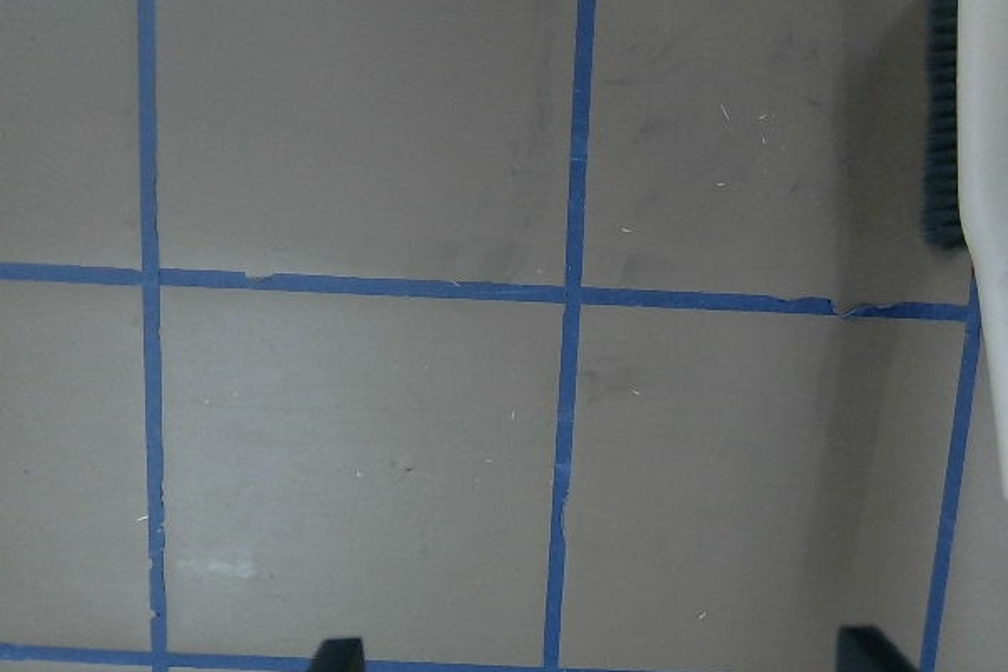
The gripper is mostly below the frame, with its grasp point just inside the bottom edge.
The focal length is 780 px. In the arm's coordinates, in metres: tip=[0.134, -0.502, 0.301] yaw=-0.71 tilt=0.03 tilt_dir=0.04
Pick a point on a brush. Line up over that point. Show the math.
Brush: pixel (980, 177)
Where the gripper would land: (552, 424)
Gap right in the image ≈ 0.217 m
Gap up in the image ≈ 0.131 m
Image right, in the arm's axes = (cos(yaw), sin(yaw)) = (cos(-0.71), sin(-0.71)) = (0.758, -0.652)
Image up, in the arm's axes = (-sin(yaw), cos(yaw)) = (0.652, 0.758)
Move = gap right · image right + gap up · image up = 0.217 · (0.758, -0.652) + 0.131 · (0.652, 0.758) = (0.250, -0.042) m
Target = tip + move = (0.134, -0.502) + (0.250, -0.042) = (0.384, -0.544) m
Length of the move = √(0.250² + (-0.042)²) = 0.254 m
Lined up before the move (within 0.02 m)? 0.254 ≥ 0.02, so no
